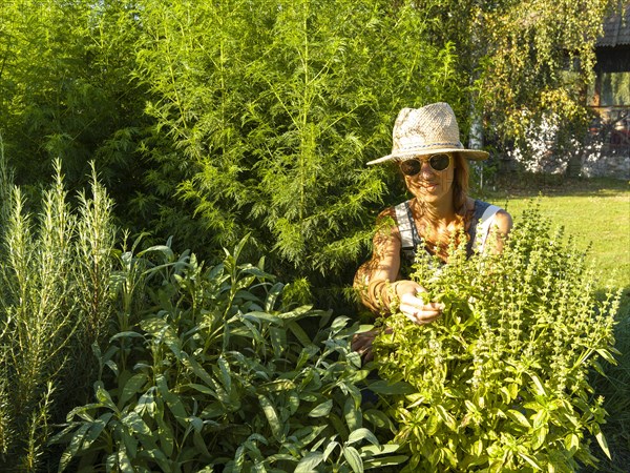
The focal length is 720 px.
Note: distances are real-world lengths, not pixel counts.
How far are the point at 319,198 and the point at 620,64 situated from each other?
1624 centimetres

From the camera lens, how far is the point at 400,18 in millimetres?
3266

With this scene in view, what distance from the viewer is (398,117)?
2.92 m

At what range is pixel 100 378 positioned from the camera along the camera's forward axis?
2.16 metres

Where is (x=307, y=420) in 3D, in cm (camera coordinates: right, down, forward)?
(-3, 61, 240)

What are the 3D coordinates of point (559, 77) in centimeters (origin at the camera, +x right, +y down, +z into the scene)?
(445, -290, 1310)

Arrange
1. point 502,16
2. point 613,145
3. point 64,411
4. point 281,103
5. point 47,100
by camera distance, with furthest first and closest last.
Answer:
1. point 613,145
2. point 502,16
3. point 47,100
4. point 281,103
5. point 64,411

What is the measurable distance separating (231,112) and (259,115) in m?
0.13

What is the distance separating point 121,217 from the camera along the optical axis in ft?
10.7

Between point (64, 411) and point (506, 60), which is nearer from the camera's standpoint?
point (64, 411)

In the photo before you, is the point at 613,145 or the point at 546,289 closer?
the point at 546,289

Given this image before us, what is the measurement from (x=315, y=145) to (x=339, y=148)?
0.15 m

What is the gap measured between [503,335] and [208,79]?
1.63m

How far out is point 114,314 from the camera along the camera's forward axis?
248 cm

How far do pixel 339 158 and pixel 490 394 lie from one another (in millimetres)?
1128

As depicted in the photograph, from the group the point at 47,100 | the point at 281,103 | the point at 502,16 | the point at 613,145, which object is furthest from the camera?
the point at 613,145

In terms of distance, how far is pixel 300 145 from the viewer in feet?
9.14

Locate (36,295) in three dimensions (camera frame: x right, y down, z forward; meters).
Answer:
(-0.78, 0.17, 2.01)

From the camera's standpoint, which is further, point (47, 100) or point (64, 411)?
point (47, 100)

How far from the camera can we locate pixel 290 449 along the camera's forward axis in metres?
2.06

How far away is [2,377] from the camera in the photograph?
196 centimetres

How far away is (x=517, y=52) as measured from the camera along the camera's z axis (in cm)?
1197

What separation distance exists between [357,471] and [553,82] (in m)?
12.4
